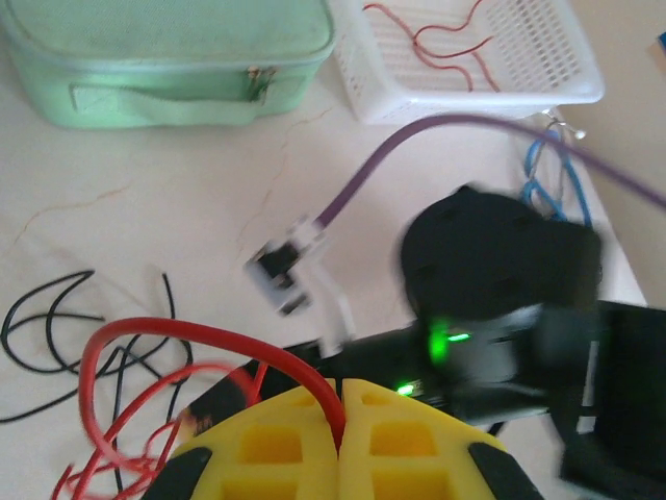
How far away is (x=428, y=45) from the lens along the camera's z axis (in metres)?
0.547

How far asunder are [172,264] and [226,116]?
0.136 metres

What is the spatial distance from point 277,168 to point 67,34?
0.194 m

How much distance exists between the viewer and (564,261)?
13.0 cm

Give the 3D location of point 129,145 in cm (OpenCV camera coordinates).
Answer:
(-17.9, -9.1, 35.6)

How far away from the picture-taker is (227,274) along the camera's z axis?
0.358 metres

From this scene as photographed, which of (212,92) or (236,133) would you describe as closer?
(212,92)

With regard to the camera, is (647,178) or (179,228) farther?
(647,178)

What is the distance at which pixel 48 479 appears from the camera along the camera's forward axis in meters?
0.270

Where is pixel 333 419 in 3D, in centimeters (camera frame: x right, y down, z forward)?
(0.0, 3.0, 7.1)

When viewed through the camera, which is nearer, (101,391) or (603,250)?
(603,250)

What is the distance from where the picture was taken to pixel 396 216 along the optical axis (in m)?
0.451

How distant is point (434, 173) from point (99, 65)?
356 mm

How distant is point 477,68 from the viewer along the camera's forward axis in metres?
0.577

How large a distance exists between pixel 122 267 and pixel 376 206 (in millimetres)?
252

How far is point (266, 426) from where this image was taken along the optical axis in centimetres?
7.1

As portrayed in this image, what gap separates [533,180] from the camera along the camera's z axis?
549mm
